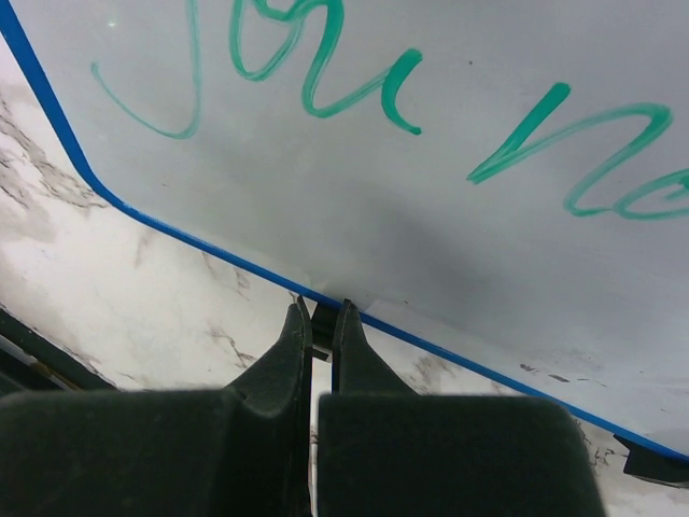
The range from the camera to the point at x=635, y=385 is 16 centimeters.
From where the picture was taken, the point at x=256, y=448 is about 5 centimeters away.
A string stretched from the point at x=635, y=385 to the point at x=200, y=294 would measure 18 centimeters.
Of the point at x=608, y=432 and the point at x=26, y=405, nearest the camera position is the point at x=26, y=405.
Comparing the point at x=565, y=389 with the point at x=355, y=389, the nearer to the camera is the point at x=355, y=389.
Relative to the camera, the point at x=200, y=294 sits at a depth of 18 centimeters.
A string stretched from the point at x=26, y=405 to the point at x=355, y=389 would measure 5 centimeters.
